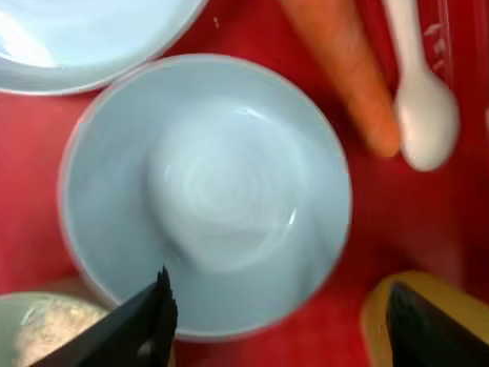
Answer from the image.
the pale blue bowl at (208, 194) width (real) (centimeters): 12
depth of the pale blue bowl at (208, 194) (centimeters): 19
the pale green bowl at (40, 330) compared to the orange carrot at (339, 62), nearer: orange carrot
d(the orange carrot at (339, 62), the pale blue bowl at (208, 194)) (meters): 0.09
